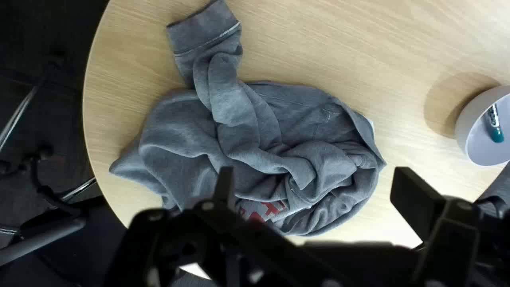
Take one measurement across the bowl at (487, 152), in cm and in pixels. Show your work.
Actual size ≈ 15.3 cm
Edge pixels: (482, 92), (482, 165)
Size in the image = 165 - 92 = 73 px
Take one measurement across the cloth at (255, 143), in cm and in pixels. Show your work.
Actual size ≈ 42.1 cm
Edge pixels: (173, 90), (357, 210)
Size in the image = sqrt((357 - 173)^2 + (210 - 90)^2) = 220 px
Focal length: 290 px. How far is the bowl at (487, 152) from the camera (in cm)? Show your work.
Distance from the camera = focal length * actual size / size in the image = 290 * 15.3 / 73 = 60.8 cm
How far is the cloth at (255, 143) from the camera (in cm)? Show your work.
Distance from the camera = focal length * actual size / size in the image = 290 * 42.1 / 220 = 55.5 cm
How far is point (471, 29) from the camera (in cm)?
50.4
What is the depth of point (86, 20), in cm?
113.7
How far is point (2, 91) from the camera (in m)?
1.222
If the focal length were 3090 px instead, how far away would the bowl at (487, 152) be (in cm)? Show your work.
Distance from the camera = focal length * actual size / size in the image = 3090 * 15.3 / 73 = 647.6 cm
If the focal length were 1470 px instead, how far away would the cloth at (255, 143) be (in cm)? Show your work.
Distance from the camera = focal length * actual size / size in the image = 1470 * 42.1 / 220 = 281.3 cm
